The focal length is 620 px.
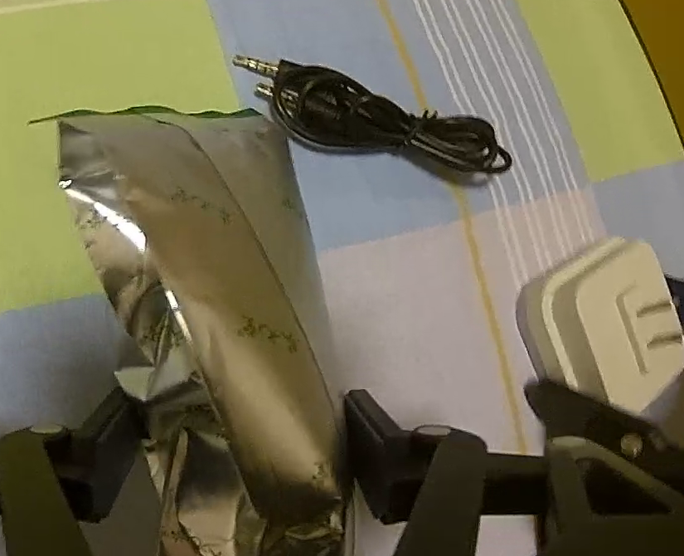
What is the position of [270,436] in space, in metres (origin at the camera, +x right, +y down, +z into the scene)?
(-0.013, 0.029, 0.112)

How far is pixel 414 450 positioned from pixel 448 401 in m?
0.098

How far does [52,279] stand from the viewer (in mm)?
160

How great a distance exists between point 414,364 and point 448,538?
12.9cm

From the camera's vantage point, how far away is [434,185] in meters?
0.217

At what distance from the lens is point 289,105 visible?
0.627ft

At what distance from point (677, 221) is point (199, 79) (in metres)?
0.235

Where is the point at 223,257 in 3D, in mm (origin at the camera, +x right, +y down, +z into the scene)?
(-22, -4, 116)

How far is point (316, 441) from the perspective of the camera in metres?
0.116

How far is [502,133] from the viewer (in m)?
0.236

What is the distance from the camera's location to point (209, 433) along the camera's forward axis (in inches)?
4.59

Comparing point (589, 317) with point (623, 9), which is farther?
point (623, 9)

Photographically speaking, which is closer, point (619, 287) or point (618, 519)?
point (618, 519)

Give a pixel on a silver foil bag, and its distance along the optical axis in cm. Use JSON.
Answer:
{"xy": [205, 256], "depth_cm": 11.3}

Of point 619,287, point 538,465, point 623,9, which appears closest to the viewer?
point 538,465

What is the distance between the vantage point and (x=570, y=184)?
24.8 centimetres

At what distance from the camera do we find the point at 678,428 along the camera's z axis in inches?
10.16

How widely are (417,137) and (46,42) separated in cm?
12.5
